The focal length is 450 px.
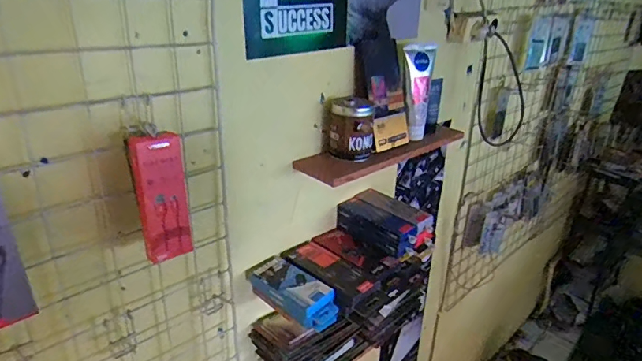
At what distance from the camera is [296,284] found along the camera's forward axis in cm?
73.2

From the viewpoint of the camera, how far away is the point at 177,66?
57.4cm

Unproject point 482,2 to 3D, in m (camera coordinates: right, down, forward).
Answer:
(0.369, -0.407, 1.032)

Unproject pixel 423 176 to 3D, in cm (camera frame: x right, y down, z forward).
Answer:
(25.2, -0.9, 111.3)

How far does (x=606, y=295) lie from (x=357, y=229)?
79.49 inches

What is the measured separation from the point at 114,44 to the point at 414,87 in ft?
1.832

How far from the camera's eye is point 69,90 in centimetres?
48.5

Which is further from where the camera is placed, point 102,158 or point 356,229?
point 356,229

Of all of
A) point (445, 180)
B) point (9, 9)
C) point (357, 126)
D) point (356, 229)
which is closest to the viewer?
point (9, 9)

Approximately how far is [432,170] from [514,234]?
33.29 inches

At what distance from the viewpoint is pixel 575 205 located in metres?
1.954

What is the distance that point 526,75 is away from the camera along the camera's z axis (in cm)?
128.2

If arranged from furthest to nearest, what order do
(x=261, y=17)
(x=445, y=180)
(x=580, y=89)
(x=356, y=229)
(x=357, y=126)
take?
(x=580, y=89)
(x=445, y=180)
(x=356, y=229)
(x=357, y=126)
(x=261, y=17)

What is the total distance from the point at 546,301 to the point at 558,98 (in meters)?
1.105

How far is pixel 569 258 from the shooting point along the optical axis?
2147 millimetres

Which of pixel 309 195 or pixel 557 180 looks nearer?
pixel 309 195

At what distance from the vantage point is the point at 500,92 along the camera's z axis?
4.008 ft

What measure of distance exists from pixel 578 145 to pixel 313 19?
5.578ft

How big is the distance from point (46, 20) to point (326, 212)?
0.567 meters

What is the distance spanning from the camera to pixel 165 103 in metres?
0.575

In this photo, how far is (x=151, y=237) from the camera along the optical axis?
1.754 ft

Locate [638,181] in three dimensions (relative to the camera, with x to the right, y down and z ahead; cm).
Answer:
(146.1, 0.5, 207.8)

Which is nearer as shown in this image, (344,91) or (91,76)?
(91,76)
